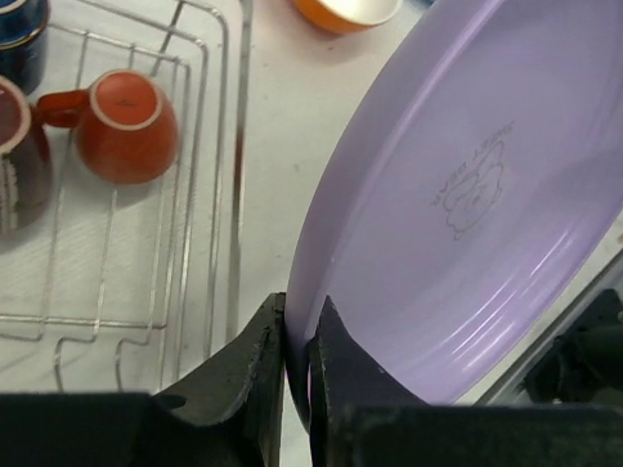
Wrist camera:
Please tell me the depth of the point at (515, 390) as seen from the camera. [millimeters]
485 millimeters
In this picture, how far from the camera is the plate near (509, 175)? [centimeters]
18.5 centimeters
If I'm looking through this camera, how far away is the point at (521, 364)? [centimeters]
49.7 centimeters
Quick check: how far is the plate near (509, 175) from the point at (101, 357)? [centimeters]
26.7 centimeters
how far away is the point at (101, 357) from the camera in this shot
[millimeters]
320 millimeters
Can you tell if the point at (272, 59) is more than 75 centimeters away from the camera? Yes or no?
No
